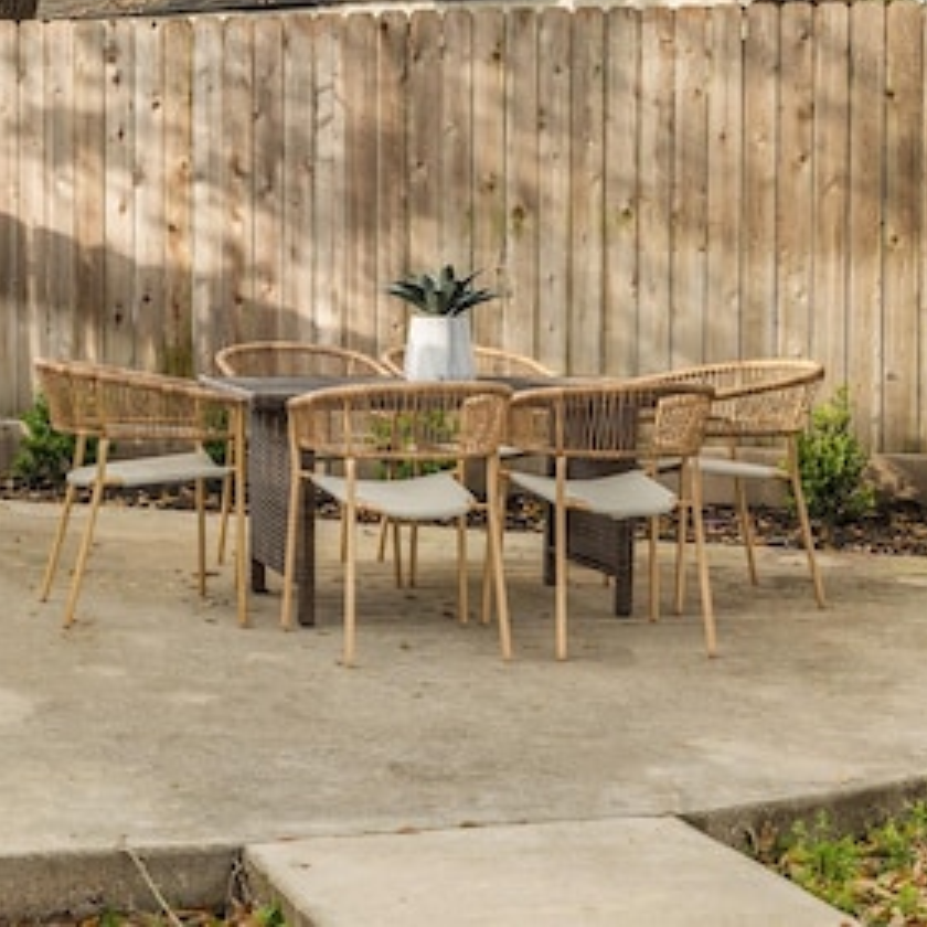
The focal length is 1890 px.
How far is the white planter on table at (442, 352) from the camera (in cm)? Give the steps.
Edge pixels: (404, 349), (473, 348)
Physical size ~ 20.9 cm
Size in pixels = sqrt((473 - 404)**2 + (349 - 348)**2) = 69 px
Distance = focal length * physical size / size in pixels = 1890 * 20.9 / 69 = 572.5 cm
